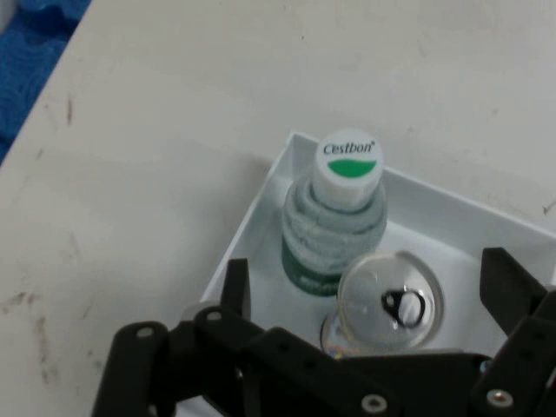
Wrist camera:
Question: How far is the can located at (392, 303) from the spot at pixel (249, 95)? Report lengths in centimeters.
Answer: 26.0

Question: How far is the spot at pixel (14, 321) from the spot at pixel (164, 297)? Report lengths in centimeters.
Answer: 10.4

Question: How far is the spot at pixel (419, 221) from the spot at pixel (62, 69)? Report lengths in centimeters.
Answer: 33.0

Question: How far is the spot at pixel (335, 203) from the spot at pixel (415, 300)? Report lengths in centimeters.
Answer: 6.3

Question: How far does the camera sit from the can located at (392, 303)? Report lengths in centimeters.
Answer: 25.1

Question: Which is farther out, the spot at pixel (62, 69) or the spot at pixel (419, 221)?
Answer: spot at pixel (62, 69)

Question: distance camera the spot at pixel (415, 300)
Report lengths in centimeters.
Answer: 25.1

